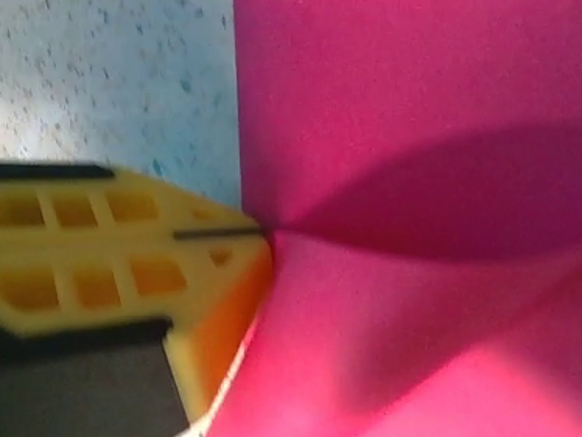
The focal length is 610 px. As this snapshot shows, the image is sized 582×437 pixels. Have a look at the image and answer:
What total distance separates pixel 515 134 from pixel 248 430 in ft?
0.34

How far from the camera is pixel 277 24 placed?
127mm

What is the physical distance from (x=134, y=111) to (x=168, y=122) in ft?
0.05

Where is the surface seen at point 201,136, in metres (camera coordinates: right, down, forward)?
(-0.022, -0.020, 0.152)

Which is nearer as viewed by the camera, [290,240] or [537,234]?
[537,234]

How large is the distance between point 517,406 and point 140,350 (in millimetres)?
65

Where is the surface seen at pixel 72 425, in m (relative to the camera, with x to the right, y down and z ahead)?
(-0.038, 0.036, 0.103)

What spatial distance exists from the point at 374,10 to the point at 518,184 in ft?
0.13

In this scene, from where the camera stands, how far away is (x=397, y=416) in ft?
0.40

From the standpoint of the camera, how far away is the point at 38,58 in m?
0.21

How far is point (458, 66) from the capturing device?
0.10 meters

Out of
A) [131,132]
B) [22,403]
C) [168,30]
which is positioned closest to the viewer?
[22,403]

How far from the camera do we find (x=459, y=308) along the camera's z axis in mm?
108

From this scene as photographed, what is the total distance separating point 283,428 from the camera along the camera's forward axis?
0.15 meters

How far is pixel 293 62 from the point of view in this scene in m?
0.13

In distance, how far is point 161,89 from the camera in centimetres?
16.0

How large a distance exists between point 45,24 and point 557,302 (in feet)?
0.58

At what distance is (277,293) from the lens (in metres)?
0.14

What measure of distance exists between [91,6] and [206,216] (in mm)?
84

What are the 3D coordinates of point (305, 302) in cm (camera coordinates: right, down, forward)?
(0.3, 1.9, 13.4)

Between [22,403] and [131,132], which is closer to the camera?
[22,403]

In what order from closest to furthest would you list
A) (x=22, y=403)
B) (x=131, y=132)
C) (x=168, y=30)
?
(x=22, y=403), (x=168, y=30), (x=131, y=132)

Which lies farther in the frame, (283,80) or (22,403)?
(283,80)
